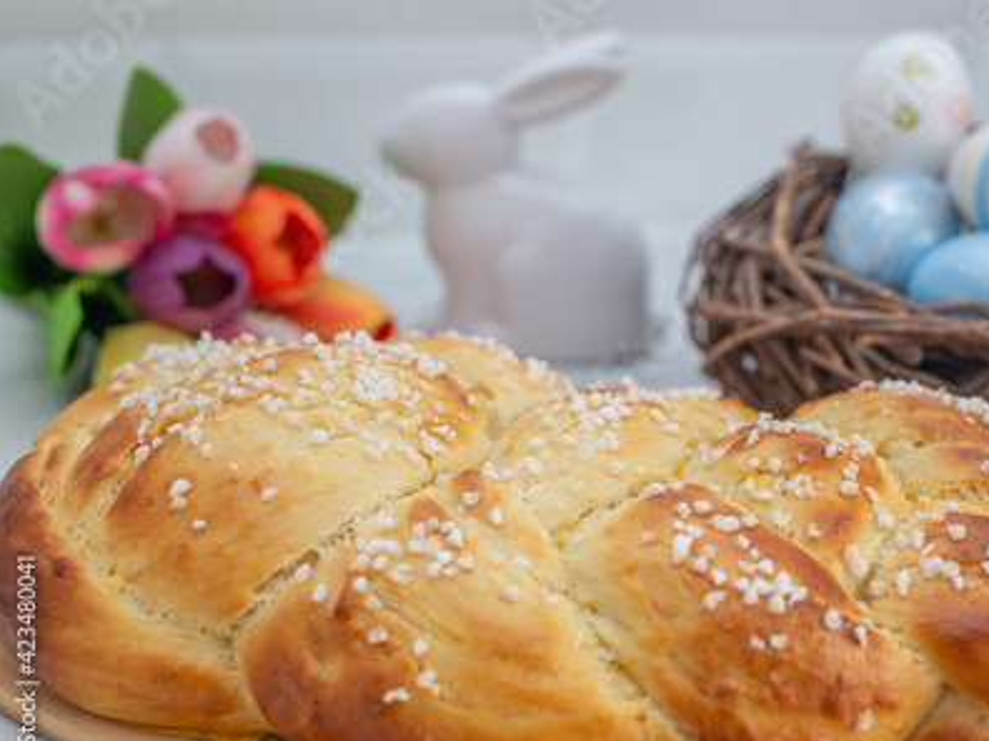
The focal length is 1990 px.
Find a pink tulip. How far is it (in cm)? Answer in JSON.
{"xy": [103, 216], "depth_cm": 75.1}
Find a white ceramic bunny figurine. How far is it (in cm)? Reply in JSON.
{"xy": [524, 216], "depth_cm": 80.9}
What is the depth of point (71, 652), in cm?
54.4
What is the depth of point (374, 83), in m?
0.970
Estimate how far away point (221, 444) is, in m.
0.558
